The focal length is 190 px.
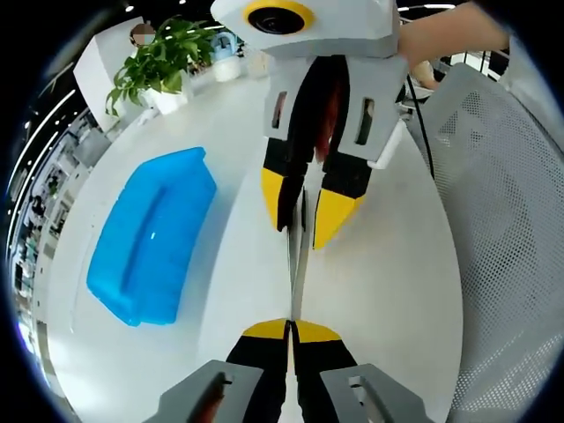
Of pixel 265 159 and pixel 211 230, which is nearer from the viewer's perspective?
pixel 265 159

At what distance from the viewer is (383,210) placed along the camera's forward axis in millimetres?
155

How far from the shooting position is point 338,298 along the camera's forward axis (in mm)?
125

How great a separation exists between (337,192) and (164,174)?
0.694 ft

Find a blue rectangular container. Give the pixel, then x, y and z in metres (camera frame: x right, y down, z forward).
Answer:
[154,239], at (-0.160, 0.014, 0.174)

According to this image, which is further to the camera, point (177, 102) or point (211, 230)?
point (177, 102)

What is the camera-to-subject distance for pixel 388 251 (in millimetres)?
136

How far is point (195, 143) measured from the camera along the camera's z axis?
0.263 meters

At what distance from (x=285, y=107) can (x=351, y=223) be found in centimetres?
10.5

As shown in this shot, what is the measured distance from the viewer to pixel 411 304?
112mm

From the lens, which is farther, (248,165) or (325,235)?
(248,165)

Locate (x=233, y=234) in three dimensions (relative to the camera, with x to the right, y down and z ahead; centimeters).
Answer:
(-5.2, 0.7, 16.3)

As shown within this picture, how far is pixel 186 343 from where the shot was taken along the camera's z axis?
0.117 metres

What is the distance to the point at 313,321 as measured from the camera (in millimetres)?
119

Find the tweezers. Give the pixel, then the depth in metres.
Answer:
(295,265), 0.141 metres

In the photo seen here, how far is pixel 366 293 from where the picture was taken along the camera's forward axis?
0.403ft

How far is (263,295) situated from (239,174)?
0.138 m

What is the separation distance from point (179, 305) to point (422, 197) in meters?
0.259

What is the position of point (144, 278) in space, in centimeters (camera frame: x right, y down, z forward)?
(-16.0, 5.6, 14.9)

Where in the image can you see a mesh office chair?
(502, 221)
